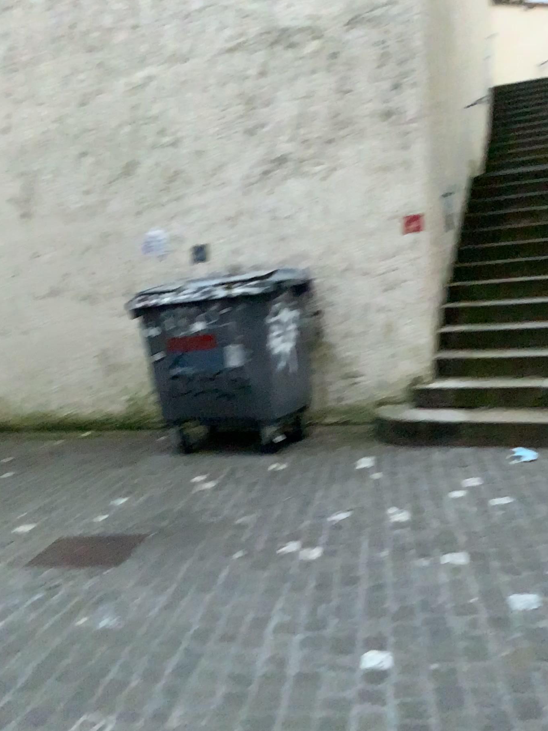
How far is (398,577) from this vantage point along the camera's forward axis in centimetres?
268

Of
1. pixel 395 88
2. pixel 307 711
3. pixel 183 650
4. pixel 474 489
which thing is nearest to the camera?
pixel 307 711

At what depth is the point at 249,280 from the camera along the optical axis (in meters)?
4.74

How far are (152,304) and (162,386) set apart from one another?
635mm

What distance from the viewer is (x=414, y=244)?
4.75 metres

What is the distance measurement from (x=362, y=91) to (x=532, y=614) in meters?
3.87

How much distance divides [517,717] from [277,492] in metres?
2.07

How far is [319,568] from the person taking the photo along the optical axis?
2.82 metres

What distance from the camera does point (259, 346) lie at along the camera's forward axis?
448cm

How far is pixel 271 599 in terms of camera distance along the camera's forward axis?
2620 mm

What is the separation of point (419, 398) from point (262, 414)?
3.76 feet

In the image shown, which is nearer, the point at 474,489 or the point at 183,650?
the point at 183,650

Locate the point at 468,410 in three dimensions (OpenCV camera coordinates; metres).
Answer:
(1.34, 0.31, 4.42)

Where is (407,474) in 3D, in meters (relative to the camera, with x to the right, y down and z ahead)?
(0.80, 0.65, 3.84)

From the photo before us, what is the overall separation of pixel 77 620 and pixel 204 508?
1.16m

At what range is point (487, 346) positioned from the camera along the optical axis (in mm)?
4936

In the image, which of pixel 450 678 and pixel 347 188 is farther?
pixel 347 188

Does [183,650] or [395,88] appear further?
[395,88]

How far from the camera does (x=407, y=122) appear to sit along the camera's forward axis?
4686 mm

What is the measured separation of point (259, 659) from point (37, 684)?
0.78m

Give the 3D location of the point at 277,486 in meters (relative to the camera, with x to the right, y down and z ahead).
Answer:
(0.02, 0.74, 3.90)

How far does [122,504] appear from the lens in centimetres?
389

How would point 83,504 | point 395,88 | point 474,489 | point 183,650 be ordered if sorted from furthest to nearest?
point 395,88
point 83,504
point 474,489
point 183,650
